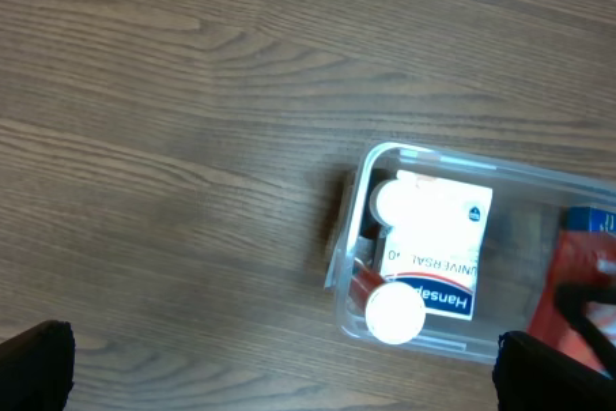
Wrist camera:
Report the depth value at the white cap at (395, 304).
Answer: around 244 mm
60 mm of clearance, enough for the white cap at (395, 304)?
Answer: yes
